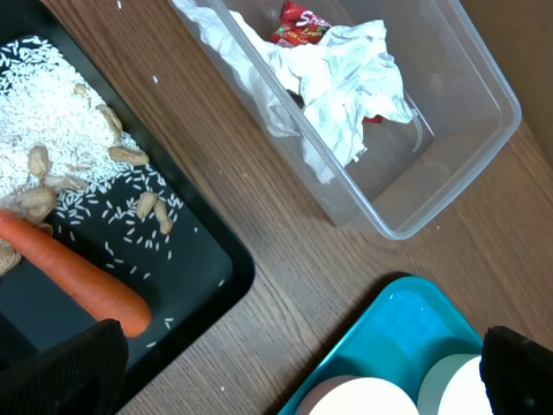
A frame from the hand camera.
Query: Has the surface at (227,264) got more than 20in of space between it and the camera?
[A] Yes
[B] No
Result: B
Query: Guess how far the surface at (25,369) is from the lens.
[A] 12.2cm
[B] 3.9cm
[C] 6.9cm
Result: C
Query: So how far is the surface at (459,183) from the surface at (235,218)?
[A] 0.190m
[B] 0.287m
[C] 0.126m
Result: A
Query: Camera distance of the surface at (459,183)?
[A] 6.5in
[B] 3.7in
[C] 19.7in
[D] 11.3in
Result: D
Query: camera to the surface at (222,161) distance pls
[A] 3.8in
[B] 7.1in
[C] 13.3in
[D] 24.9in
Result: C
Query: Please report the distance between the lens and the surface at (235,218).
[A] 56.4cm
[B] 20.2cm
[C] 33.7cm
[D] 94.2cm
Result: C
